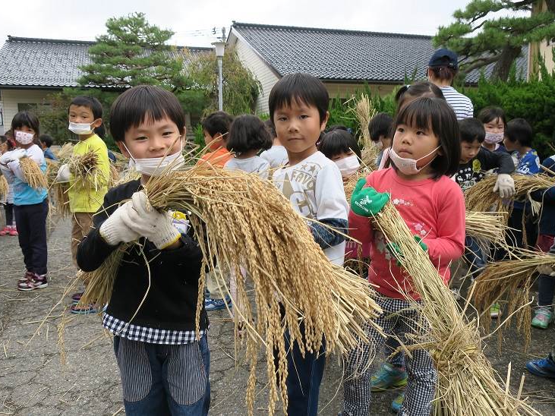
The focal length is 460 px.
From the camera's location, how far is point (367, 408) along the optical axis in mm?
1977

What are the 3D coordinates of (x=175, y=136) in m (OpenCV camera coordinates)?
(-0.37, -0.26, 1.65)

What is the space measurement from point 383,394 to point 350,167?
140 centimetres

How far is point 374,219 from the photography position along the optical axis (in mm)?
1908

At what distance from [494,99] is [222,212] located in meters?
5.02

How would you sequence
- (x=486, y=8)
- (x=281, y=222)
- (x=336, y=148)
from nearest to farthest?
(x=281, y=222) < (x=336, y=148) < (x=486, y=8)

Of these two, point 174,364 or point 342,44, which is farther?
point 342,44

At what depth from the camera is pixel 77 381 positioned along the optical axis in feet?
9.20

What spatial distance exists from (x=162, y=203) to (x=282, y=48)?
23.6 meters

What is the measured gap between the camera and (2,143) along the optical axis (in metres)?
8.93

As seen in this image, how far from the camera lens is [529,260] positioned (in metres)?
2.42

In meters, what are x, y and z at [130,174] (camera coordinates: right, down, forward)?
(-0.85, -0.19, 2.66)

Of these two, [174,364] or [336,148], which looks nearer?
[174,364]

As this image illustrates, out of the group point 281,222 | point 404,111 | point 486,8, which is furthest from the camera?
point 486,8

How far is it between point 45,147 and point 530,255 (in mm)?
7715

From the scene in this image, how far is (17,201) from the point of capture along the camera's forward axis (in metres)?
4.23

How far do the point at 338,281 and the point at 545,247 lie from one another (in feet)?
9.34

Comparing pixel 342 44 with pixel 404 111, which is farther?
pixel 342 44

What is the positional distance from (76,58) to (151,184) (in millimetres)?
26907

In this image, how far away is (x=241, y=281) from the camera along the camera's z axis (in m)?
1.26

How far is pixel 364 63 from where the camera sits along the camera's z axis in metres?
22.3

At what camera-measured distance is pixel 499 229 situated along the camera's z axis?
8.06 feet

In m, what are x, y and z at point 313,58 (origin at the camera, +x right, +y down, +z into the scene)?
(1.74, -7.29, 22.45)
